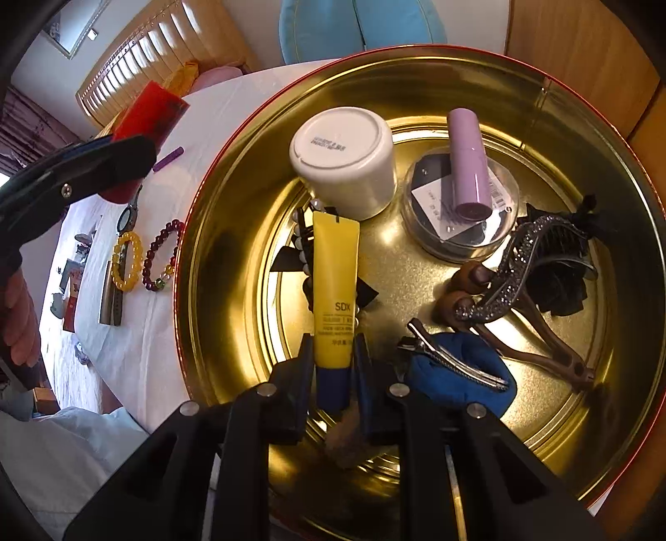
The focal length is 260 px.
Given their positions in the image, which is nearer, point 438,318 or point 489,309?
point 489,309

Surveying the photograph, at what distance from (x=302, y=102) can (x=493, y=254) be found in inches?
6.14

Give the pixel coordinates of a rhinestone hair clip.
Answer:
(512, 271)

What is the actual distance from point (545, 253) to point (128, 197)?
0.203 meters

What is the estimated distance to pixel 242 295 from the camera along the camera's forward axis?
15.3 cm

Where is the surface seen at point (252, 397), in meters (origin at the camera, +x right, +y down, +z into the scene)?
(-0.027, 0.038, 0.071)

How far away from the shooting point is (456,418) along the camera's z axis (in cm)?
6.5

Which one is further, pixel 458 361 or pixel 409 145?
pixel 409 145

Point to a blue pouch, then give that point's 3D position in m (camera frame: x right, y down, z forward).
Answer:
(462, 366), at (0.054, 0.038, 0.094)

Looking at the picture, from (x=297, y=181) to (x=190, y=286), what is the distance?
104 millimetres

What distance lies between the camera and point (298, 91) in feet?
0.400

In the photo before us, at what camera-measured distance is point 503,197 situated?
131 mm

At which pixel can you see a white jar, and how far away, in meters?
[346,162], 0.125 meters

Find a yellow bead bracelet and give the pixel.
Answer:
(127, 260)

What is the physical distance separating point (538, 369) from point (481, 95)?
19.6 cm

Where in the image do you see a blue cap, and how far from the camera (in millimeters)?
(334, 388), 111 millimeters

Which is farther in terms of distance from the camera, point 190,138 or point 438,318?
point 190,138

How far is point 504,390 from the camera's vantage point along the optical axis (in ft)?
0.287

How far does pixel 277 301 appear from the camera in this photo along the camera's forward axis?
173 millimetres

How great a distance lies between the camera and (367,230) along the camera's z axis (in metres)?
0.175

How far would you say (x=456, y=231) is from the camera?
13.5 cm

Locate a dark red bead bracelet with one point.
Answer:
[160,254]

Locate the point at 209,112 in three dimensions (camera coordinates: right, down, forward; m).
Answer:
(-0.189, -0.245, 0.287)
